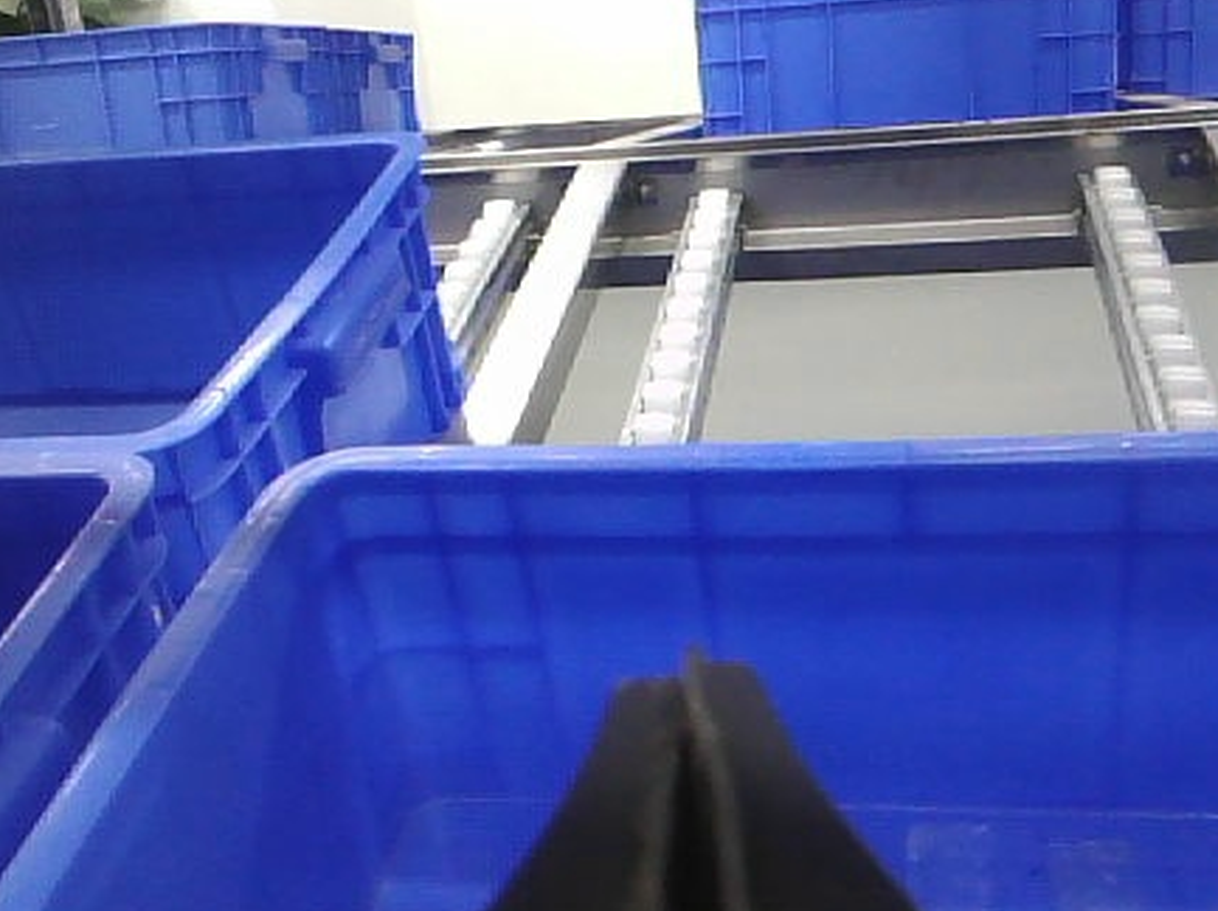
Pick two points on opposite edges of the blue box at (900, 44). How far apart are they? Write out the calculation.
Real size ≈ 40.1 cm
Endpoints: (701, 60), (1116, 28)
Size in pixels = √((1116 - 701)² + (60 - 28)²) = 416 px
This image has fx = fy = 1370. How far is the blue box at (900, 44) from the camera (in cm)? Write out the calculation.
Distance from the camera = focal length · real size / size in pixels = 1370 · 40.1 / 416 = 132.1 cm
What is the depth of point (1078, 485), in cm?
43.1
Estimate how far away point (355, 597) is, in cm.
48.9
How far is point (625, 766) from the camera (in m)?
0.10
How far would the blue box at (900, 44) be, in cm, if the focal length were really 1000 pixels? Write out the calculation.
Distance from the camera = focal length · real size / size in pixels = 1000 · 40.1 / 416 = 96.4 cm
